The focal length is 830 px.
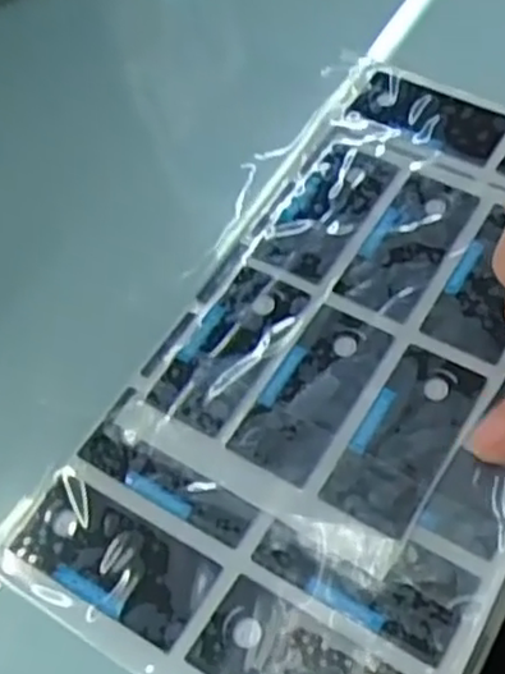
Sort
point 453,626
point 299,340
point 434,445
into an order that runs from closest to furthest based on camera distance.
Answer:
point 453,626, point 434,445, point 299,340

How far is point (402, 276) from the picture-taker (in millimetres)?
278

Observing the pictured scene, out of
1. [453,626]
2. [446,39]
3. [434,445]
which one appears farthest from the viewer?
[446,39]

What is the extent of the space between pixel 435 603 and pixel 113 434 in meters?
0.11

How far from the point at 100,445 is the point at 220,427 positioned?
3.8cm

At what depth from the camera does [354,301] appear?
27.7cm

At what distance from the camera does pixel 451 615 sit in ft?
0.73

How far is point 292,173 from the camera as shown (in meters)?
0.31

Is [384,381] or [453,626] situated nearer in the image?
[453,626]

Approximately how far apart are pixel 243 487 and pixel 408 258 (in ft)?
0.32

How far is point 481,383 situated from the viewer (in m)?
0.26

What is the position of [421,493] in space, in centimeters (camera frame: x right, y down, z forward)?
(5.0, 4.6, 24.0)

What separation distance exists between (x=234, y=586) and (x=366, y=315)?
9.6 cm

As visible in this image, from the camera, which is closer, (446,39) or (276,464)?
(276,464)

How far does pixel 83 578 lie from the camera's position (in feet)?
0.80

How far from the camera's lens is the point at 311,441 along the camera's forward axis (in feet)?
0.83

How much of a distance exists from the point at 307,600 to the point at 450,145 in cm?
17.5

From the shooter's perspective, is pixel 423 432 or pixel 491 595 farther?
pixel 423 432

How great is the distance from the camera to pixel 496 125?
1.009 feet

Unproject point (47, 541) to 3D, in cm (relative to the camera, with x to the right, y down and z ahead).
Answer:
(-5.9, 6.0, 25.1)

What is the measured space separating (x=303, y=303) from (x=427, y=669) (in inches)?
4.76

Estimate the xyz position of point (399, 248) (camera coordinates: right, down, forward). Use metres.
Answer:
(0.051, -0.030, 0.285)

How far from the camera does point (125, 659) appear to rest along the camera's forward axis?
0.23m
